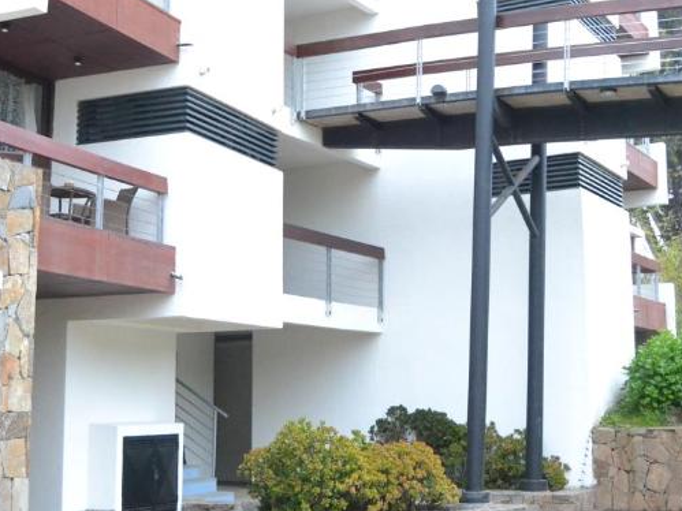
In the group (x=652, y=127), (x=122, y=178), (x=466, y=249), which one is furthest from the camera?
(x=466, y=249)

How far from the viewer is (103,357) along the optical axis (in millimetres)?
14313

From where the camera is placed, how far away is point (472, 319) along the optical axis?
13975 mm

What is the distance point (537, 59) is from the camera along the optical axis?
15331mm

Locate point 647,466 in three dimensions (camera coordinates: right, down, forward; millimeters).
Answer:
(4168, 2872, 16213)

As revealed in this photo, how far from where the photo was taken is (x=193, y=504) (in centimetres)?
1447

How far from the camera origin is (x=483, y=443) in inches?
561

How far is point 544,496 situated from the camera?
15670mm

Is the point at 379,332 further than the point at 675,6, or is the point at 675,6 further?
the point at 379,332

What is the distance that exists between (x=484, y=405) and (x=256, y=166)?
4.14m

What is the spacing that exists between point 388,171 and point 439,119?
2809 millimetres

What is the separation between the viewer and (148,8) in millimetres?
13351

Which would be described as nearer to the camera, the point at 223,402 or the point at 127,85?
the point at 127,85

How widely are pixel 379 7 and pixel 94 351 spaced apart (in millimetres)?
8093

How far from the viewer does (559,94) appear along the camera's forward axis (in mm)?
14703

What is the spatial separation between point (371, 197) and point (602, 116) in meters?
4.91

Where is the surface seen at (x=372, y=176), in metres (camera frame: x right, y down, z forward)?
(0.51, -1.27, 19.15)

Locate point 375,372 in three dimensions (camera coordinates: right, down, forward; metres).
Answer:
(0.53, 1.81, 18.61)

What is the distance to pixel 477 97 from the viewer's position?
14.2 m

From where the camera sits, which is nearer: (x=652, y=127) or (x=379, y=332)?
(x=652, y=127)

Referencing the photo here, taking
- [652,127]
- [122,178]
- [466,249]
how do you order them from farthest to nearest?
[466,249] > [652,127] > [122,178]

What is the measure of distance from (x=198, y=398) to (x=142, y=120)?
19.2 feet

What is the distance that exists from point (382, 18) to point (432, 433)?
6921mm
